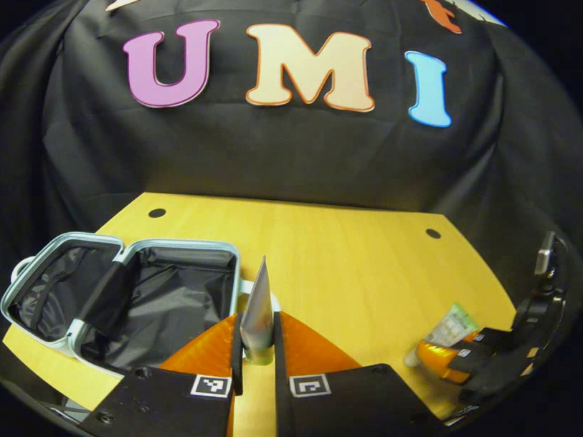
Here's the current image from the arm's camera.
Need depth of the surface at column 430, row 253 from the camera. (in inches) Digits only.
21.5
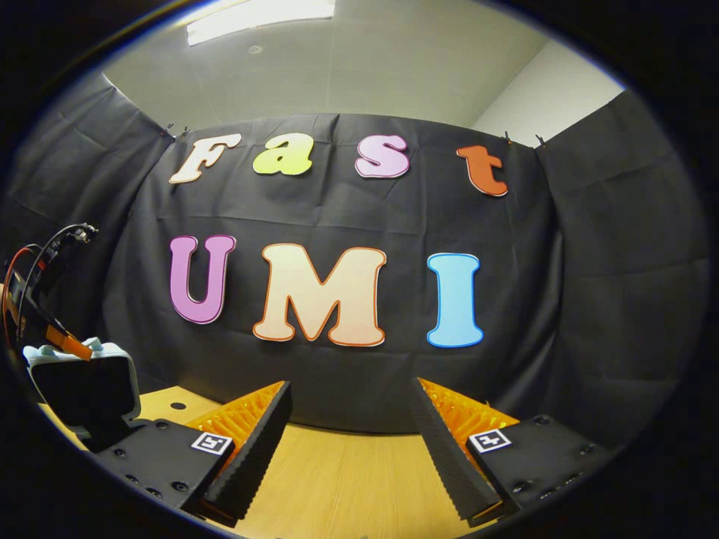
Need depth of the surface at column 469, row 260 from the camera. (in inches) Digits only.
26.8
